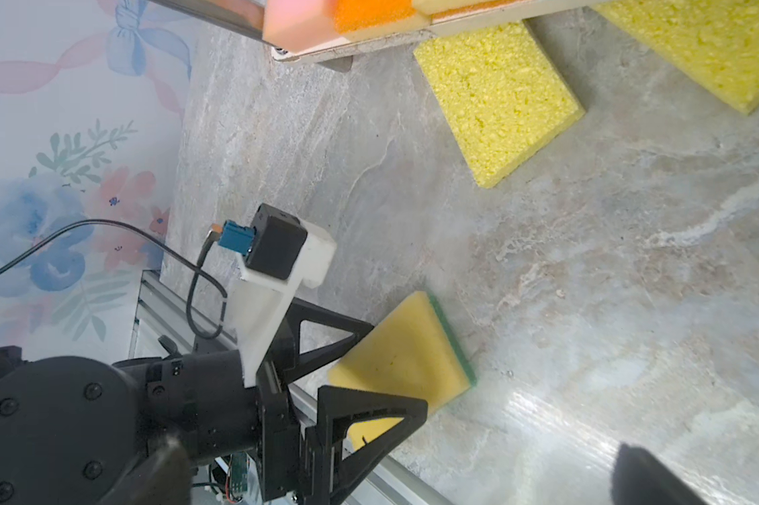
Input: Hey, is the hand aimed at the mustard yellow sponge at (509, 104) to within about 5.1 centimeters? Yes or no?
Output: no
